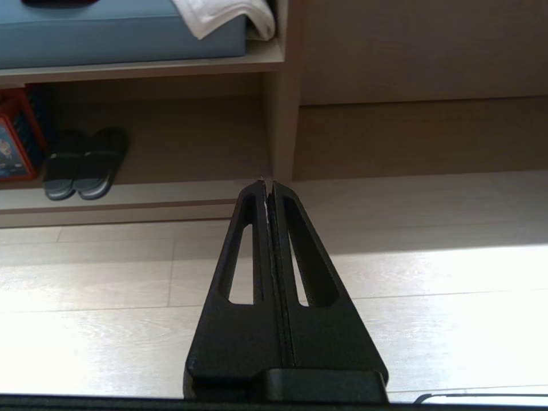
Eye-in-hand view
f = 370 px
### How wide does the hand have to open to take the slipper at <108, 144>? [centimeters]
about 10.3 centimeters

